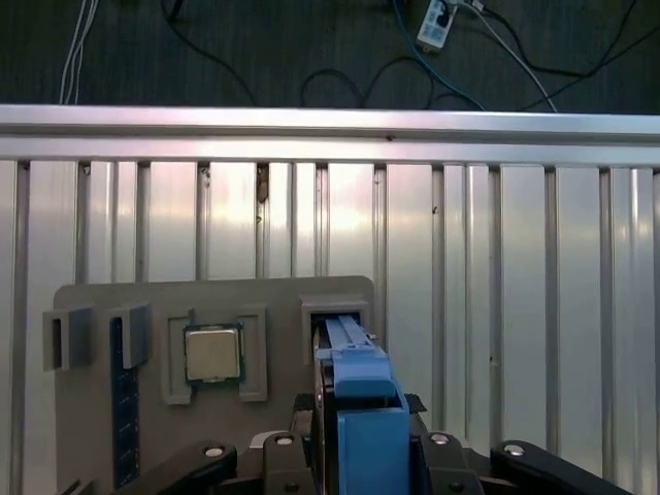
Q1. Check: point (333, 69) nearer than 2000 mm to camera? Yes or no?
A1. Yes

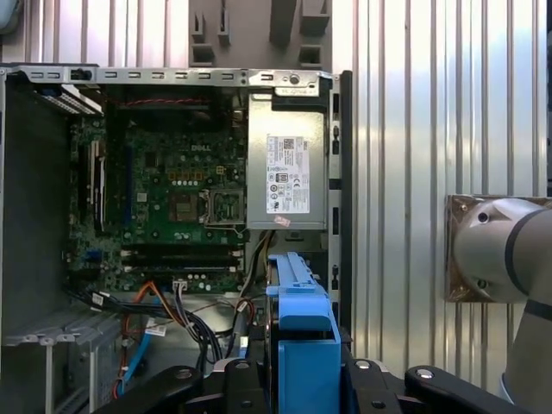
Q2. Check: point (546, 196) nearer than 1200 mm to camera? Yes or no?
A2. Yes

